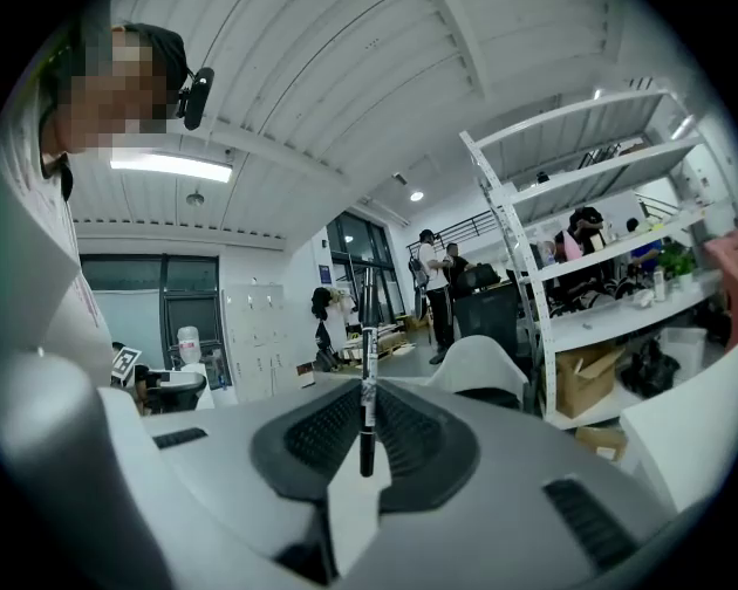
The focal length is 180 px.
Of the pale shell @ [480, 362] and the point at [280, 220], the one sitting further away is the point at [280, 220].
The point at [402, 344] has a depth from the camera of 3.18 meters.
Of the two, the point at [207, 261] and the point at [339, 189], the one nearest the camera is the point at [339, 189].
